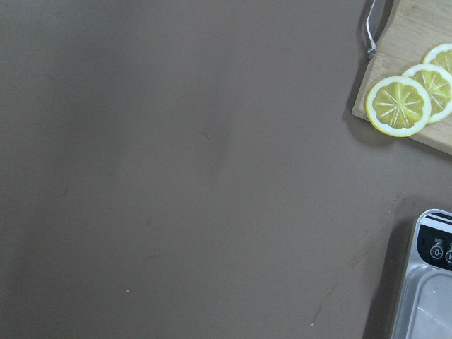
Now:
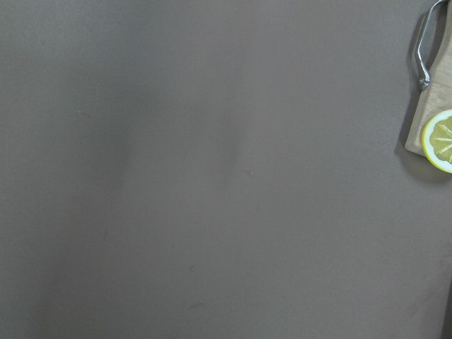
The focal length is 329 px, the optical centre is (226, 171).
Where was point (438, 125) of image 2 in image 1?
[381, 91]
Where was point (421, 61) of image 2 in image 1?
[369, 33]
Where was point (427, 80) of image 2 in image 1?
[374, 50]
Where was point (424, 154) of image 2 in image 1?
[367, 118]
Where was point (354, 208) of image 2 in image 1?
[304, 169]
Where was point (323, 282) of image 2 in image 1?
[273, 236]
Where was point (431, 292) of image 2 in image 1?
[372, 245]
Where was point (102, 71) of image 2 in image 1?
[66, 37]
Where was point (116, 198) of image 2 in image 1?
[79, 157]
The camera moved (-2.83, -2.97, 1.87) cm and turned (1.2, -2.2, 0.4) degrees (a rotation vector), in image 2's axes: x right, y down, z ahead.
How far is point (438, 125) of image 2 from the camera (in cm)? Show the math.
Same point in image 1: (381, 91)
Lens distortion: small
With the camera's turn undone = (381, 91) rotated by (-1.2, 2.2, -0.4) degrees = (395, 96)
Disparity in x = 395 − 438 = -43 px
Pixels from centre = 395 − 226 = 169 px
Depth = (focal length × move right − pixels from centre × move ahead) / disparity = (329 × (-2.83) − 169 × 1.87) / (-43) = (-931.07 − 316.03) / (-43) = -1247.1 / (-43) = 29.0 cm
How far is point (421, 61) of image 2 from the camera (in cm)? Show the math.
Same point in image 1: (369, 33)
Lens distortion: small
With the camera's turn undone = (369, 33) rotated by (-1.2, 2.2, -0.4) degrees = (382, 38)
Disparity in x = 382 − 421 = -39 px
Pixels from centre = 382 − 226 = 156 px
Depth = (focal length × move right − pixels from centre × move ahead) / disparity = (329 × (-2.83) − 156 × 1.87) / (-39) = (-931.07 − 291.72) / (-39) = -1222.79 / (-39) = 31.4 cm
